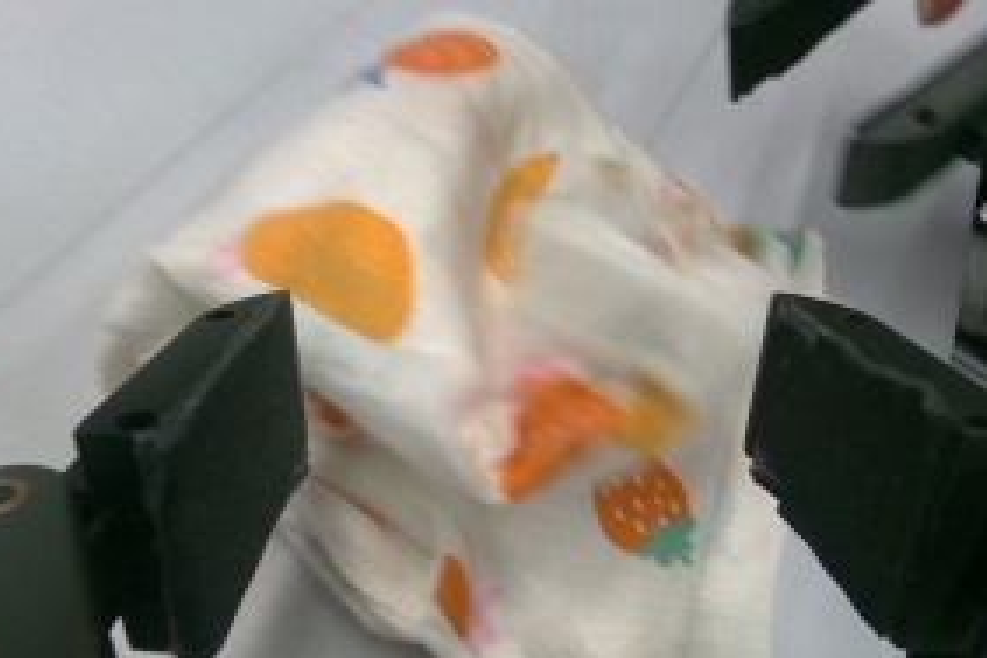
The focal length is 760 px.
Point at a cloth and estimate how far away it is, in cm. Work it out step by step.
Position in the image: (530, 519)
Edge pixels: (234, 187), (775, 556)
Apparent span = sqrt((775 - 234)**2 + (556 - 187)**2) = 655 px
True span ~ 13.4 cm
Distance from the camera = focal length * true span / apparent span = 760 * 13.4 / 655 = 15.5 cm
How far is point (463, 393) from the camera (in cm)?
11.9
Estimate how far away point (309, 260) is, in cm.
11.9
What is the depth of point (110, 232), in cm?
16.3
